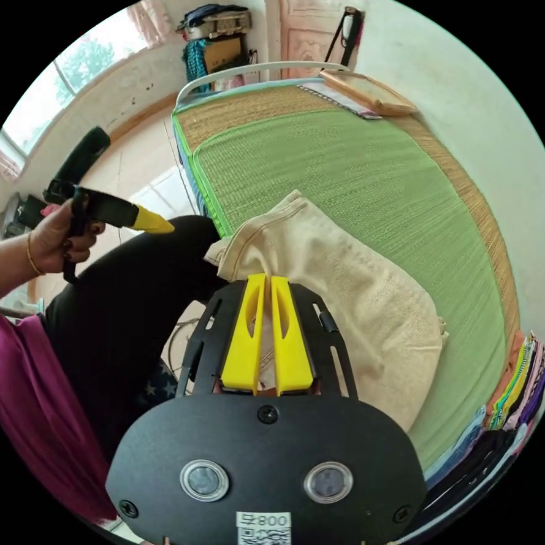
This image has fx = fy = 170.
the point at (299,423) camera distance - 39 mm.
estimated 3D distance, the point at (299,423) to the point at (256,427) - 13 mm.
the point at (328,422) → the point at (249,411) length - 25 mm.
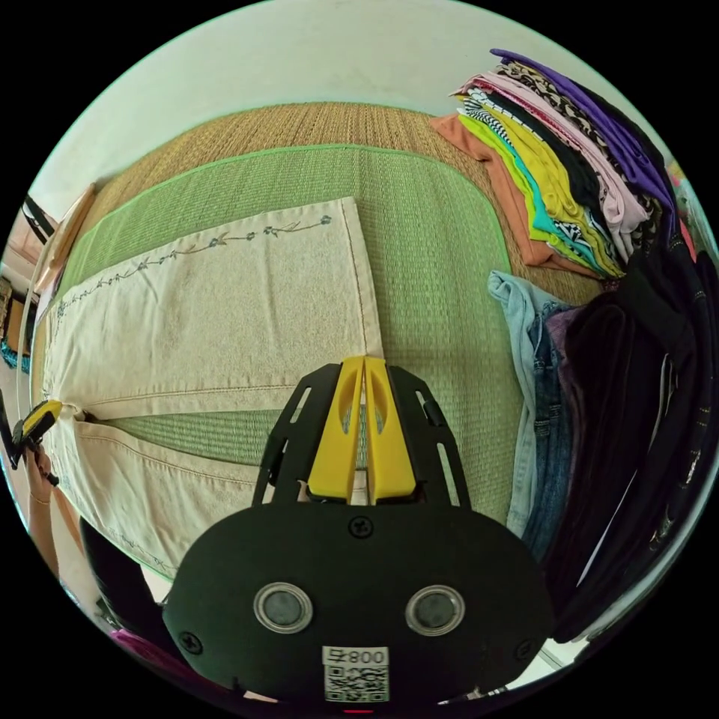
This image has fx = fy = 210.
the point at (195,284) camera distance - 163 mm.
estimated 3D distance, the point at (248,493) to the point at (236,425) - 63 mm.
the point at (502,213) → the point at (415,201) length - 135 mm.
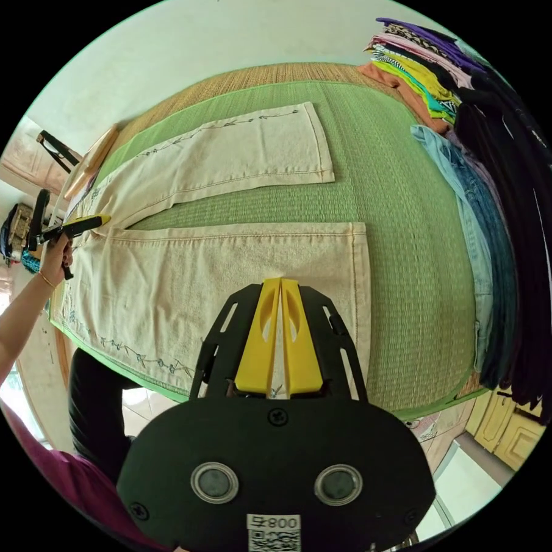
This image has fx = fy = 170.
the point at (362,315) camera distance - 152 mm.
estimated 3D distance, the point at (194,145) to the point at (389,407) - 481 mm.
the point at (142,361) → the point at (300,255) length - 260 mm.
